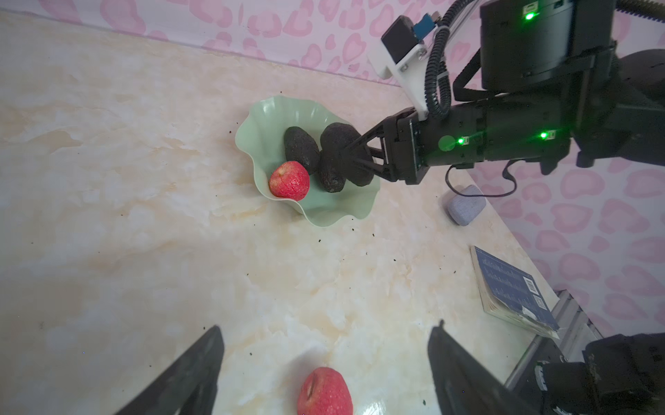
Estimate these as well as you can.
(1) Estimate the true distance between the spot at (x=48, y=248) and the spot at (x=288, y=56).
Solution: 55.3 cm
(2) How far do you reckon the spot at (x=189, y=364) is from the spot at (x=52, y=321)?
Solution: 23.0 cm
(3) camera to the spot at (x=410, y=65) longer than camera to the spot at (x=288, y=56)?
Solution: no
(4) the camera and the spot at (x=189, y=364) less than 5 cm apart?
Solution: no
(5) From where this photo was taken, how far away is the spot at (x=246, y=366)?
Solution: 23.9 cm
